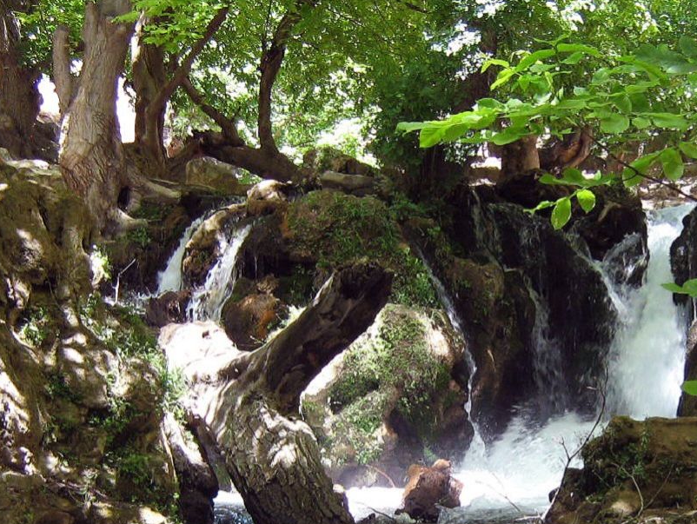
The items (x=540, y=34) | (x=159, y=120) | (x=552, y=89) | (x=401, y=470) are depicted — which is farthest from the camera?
(x=159, y=120)

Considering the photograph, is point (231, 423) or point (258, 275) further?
point (258, 275)

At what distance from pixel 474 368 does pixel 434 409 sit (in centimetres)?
134

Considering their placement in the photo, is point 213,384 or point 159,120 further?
point 159,120

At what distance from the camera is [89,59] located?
10.5 meters

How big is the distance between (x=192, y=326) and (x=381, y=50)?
7045mm

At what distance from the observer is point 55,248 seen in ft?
21.6

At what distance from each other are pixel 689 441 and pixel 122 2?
8.67m

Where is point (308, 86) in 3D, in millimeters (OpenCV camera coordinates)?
(-870, -3847, 17270)

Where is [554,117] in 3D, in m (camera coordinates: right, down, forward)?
(0.50, -0.35, 1.95)

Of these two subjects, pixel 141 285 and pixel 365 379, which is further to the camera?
pixel 141 285

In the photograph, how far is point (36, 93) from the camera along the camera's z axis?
15.2 metres

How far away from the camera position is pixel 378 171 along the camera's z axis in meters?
13.3

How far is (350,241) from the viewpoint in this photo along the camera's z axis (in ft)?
36.6

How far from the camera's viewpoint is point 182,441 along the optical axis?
675 centimetres

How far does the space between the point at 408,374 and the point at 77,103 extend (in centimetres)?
571

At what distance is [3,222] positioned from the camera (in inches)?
246

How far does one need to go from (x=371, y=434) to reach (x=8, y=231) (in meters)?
4.68

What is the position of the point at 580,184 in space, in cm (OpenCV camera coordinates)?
(56, -19, 194)

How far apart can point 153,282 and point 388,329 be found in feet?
13.4

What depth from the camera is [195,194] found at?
1330 cm

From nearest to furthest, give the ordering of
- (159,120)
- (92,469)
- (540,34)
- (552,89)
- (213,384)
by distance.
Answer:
(552,89)
(92,469)
(213,384)
(540,34)
(159,120)

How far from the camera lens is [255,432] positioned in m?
6.15
